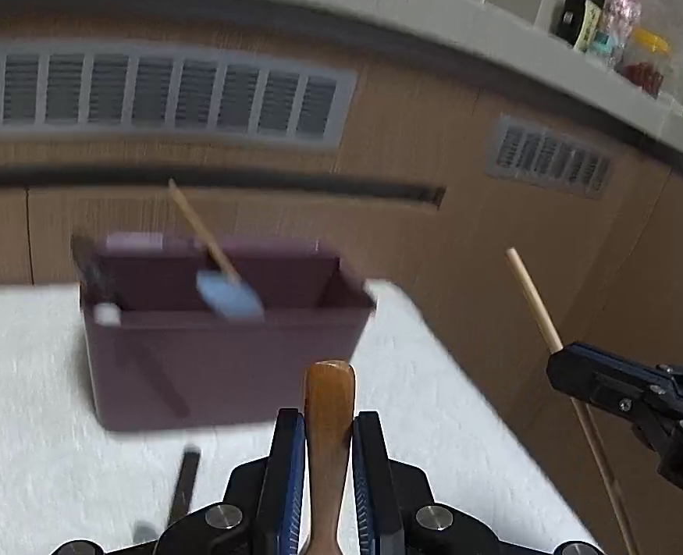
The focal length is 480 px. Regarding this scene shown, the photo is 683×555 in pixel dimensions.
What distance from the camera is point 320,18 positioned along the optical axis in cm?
37.8

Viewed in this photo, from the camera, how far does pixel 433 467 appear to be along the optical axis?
1.128 feet

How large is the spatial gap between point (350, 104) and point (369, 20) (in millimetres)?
87

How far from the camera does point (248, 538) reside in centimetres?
7.9

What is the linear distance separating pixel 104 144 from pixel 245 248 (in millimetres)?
160

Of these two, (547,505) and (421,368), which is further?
(421,368)

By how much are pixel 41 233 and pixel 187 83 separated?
189mm

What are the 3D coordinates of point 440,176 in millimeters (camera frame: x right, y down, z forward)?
(113, -116, 533)

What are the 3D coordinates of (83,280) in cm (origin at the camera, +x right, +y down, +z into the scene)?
(-15.1, 0.1, 25.2)

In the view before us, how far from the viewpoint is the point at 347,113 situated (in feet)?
1.450

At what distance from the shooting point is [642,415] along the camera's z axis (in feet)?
0.443

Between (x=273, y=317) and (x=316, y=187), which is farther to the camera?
(x=316, y=187)

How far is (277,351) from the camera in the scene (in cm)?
30.0

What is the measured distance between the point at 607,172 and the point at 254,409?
644 mm

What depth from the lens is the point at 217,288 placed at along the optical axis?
0.894ft

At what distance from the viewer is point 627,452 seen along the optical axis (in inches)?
28.26

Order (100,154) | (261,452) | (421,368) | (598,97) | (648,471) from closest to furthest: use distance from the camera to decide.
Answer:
(261,452)
(100,154)
(421,368)
(598,97)
(648,471)

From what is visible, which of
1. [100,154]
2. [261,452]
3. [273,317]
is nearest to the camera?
[273,317]

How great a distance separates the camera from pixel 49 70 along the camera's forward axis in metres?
0.304

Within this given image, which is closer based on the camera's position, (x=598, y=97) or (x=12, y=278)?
(x=12, y=278)

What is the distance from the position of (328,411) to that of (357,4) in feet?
1.172

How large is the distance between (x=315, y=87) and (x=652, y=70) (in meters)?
0.797

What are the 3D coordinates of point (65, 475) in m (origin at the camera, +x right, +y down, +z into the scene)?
(-0.174, 0.124, 0.249)
